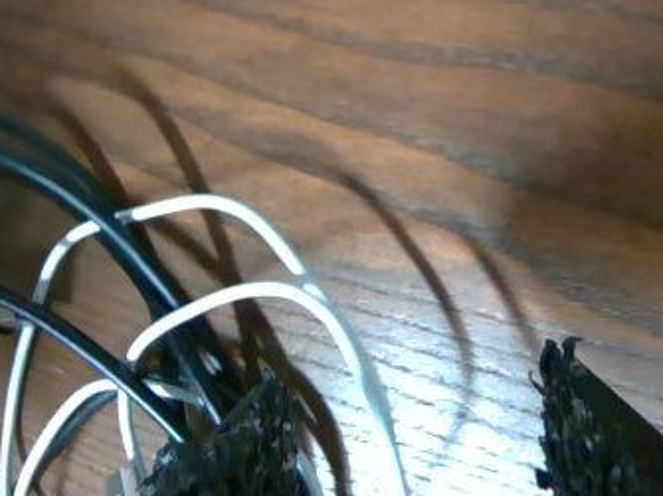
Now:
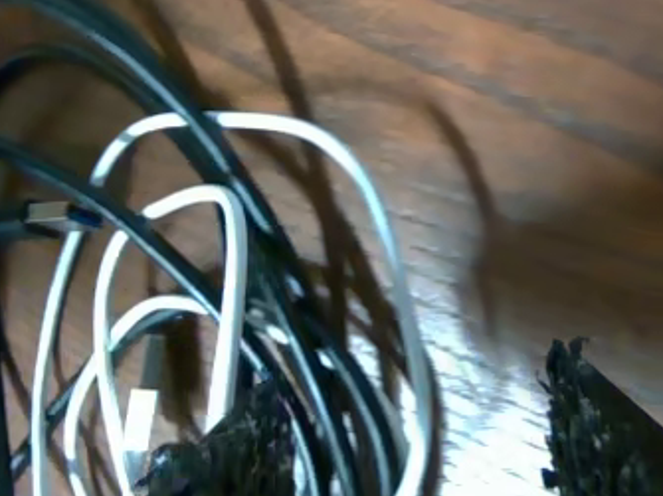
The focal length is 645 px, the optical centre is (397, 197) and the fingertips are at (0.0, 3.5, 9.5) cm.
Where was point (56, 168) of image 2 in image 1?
out of view
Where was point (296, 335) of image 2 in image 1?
[214, 405]
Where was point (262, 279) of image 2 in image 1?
[181, 359]
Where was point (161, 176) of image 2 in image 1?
[99, 272]
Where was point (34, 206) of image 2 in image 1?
out of view
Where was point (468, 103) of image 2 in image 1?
[339, 200]
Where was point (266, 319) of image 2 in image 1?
[190, 393]
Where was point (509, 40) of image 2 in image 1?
[368, 145]
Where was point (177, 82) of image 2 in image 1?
[104, 190]
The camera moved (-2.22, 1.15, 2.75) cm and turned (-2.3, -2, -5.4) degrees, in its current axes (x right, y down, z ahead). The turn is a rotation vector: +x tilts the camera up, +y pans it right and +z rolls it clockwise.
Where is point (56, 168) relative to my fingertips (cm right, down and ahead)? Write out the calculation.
Match in image 1: out of view, so can't triangulate
Depth by eye ≈ 15.5 cm
Right of the camera = (x − centre x) × depth ÷ focal length = (56 − 397) × 15.5 ÷ 645 = -8.2 cm
Down from the camera = (y − centre y) × depth ÷ focal length = (168 − 197) × 15.5 ÷ 645 = -0.7 cm
Offset = (right, down, depth) − fingertips = (-8.2, -0.7, 15.5) − (0.0, 3.5, 9.5) = (-8.2, -4.2, 6.0) cm
Would closing now pinch that exact spot? no
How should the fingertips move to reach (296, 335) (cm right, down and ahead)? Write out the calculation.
Match in image 1: (214, 405)
Lens distortion: small
Without the rotation = (214, 405) rotated by (2.3, 2, 5.4) degrees = (223, 358)
Disparity in x = 223 − 296 = -73 px
Pixels from centre = 223 − 397 = -174 px
Depth = (focal length × move right − pixels from centre × move ahead) ÷ disparity = (645 × (-2.22) − (-174) × 2.75) ÷ (-73) = (-1431.9 − (-478.5)) ÷ (-73) = -953.4 ÷ (-73) = 13.1 cm
Right of the camera = (x − centre x) × depth ÷ focal length = (296 − 397) × 13.1 ÷ 645 = -2.1 cm
Down from the camera = (y − centre y) × depth ÷ focal length = (335 − 197) × 13.1 ÷ 645 = 2.8 cm
Offset = (right, down, depth) − fingertips = (-2.1, 2.8, 13.1) − (0.0, 3.5, 9.5) = (-2.1, -0.7, 3.6) cm
Would closing now pinch that exact spot? no
